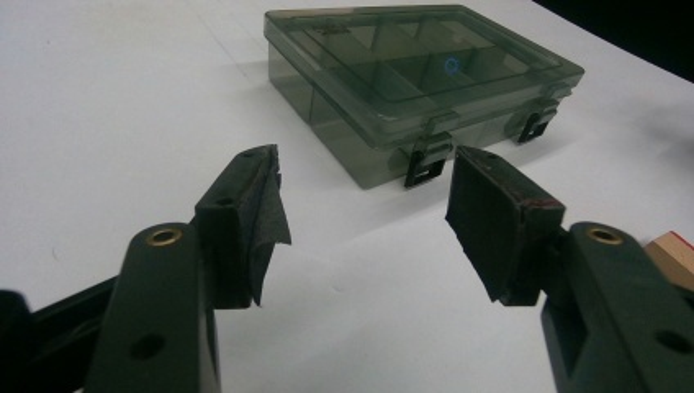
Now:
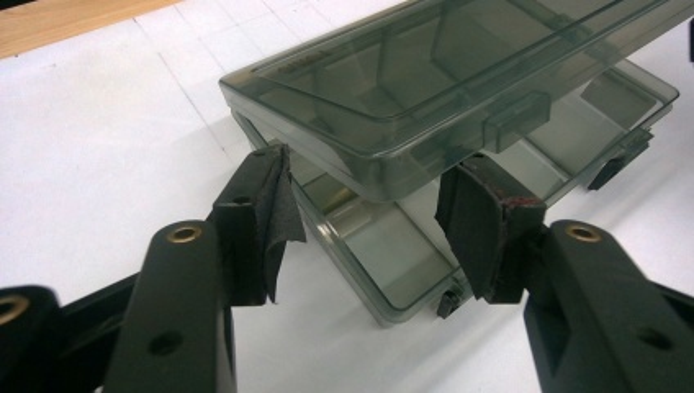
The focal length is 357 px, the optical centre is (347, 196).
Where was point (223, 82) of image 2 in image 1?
[267, 15]
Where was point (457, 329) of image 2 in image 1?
[419, 200]
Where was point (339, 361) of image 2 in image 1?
[327, 202]
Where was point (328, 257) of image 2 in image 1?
[323, 147]
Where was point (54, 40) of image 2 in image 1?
out of view
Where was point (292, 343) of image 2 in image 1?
[290, 187]
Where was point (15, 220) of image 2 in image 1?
[67, 83]
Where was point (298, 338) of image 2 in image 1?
[296, 185]
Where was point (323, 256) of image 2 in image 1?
[319, 145]
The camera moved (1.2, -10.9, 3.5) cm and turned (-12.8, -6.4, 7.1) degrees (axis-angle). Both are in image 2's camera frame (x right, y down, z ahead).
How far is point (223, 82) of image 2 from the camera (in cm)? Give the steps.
Same point in image 1: (267, 15)
Lens distortion: small
Corrected for the turn = (267, 15) rotated by (12.8, 6.4, -7.1) degrees = (270, -83)
Parallax in y = -83 - 82 = -165 px
Pixels from centre = -83 - 196 = -279 px
Depth = (focal length * move down - pixels from centre * move ahead) / parallax = (357 * (-10.9) - (-279) * 3.5) / (-165) = (-3891.3 - (-976.5)) / (-165) = -2914.8 / (-165) = 17.7 cm
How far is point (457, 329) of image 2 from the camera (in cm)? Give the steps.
Same point in image 1: (419, 200)
Lens distortion: small
Corrected for the turn = (419, 200) rotated by (12.8, 6.4, -7.1) degrees = (459, 106)
Parallax in y = 106 - 329 = -223 px
Pixels from centre = 106 - 196 = -90 px
Depth = (focal length * move down - pixels from centre * move ahead) / parallax = (357 * (-10.9) - (-90) * 3.5) / (-223) = (-3891.3 - (-315)) / (-223) = -3576.3 / (-223) = 16.0 cm
